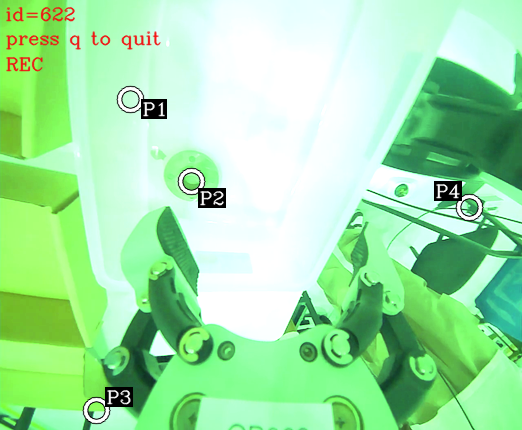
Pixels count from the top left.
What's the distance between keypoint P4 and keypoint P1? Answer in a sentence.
That's roughly 216.9 cm.
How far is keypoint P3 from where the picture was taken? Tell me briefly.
About 31.4 cm.
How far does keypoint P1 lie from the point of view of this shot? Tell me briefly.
Roughly 15.9 cm from the viewpoint.
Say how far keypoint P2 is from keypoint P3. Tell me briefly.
About 46.3 cm, straight-line.
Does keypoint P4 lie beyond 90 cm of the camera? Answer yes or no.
yes
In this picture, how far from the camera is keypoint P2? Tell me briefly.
Close to 21.0 cm.
